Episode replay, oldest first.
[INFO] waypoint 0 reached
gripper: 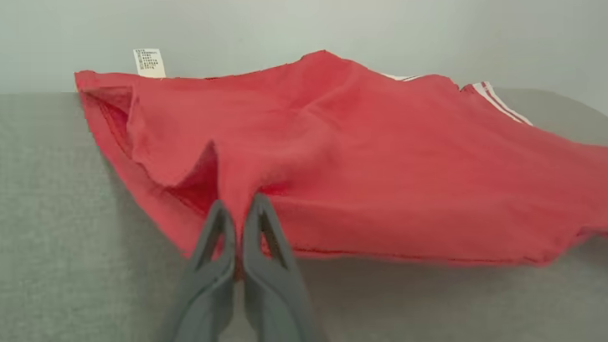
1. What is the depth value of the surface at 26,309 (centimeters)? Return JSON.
{"estimate_cm": 15.5}
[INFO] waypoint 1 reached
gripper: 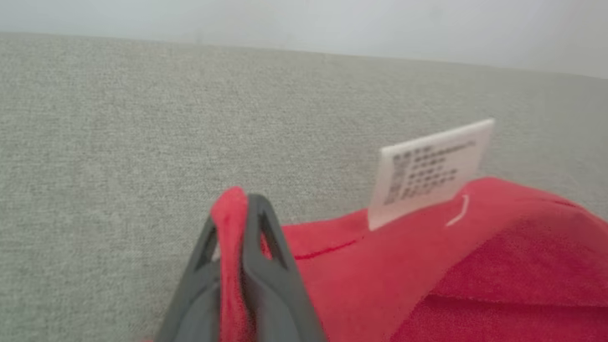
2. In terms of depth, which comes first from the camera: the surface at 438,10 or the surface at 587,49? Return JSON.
{"estimate": "surface at 438,10"}
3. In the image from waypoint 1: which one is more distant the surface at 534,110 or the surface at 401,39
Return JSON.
{"estimate": "surface at 401,39"}
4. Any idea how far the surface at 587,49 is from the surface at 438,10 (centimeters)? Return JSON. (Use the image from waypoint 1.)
{"estimate_cm": 30.3}
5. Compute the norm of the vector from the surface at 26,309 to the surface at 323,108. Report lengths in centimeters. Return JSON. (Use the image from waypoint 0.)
{"estimate_cm": 26.2}
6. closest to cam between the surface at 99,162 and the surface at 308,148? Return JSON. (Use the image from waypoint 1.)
{"estimate": "surface at 99,162"}
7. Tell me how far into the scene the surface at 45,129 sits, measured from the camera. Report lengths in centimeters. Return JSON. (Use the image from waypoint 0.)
{"estimate_cm": 27.0}
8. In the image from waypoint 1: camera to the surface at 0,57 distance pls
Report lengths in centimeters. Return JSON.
{"estimate_cm": 21.7}
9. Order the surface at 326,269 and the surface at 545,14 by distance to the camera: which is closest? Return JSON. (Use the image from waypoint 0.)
{"estimate": "surface at 326,269"}
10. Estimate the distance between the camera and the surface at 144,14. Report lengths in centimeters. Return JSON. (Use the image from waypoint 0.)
{"estimate_cm": 45.1}
